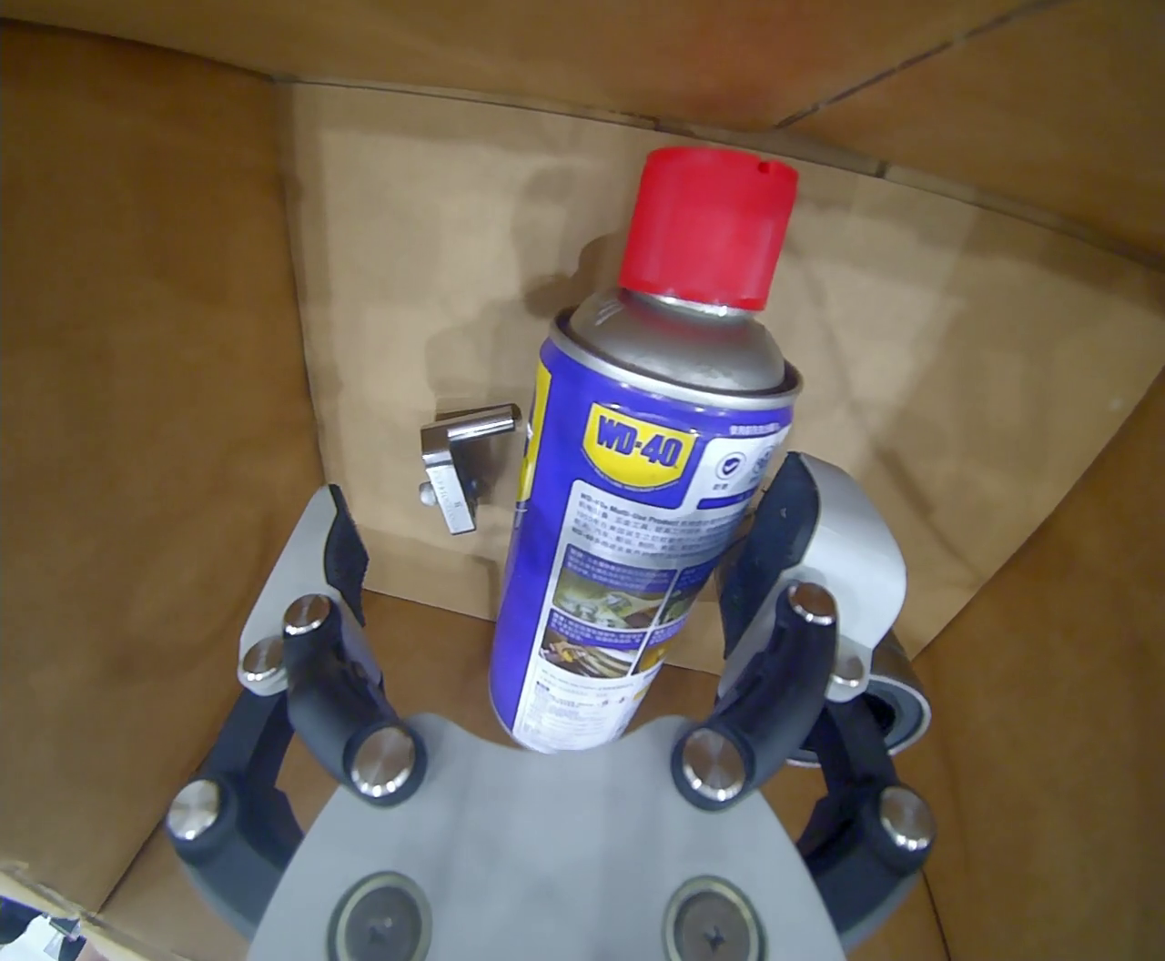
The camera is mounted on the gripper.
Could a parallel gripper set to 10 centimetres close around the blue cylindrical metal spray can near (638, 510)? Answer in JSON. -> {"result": true}
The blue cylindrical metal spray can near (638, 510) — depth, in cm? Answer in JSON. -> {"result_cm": 9.5}
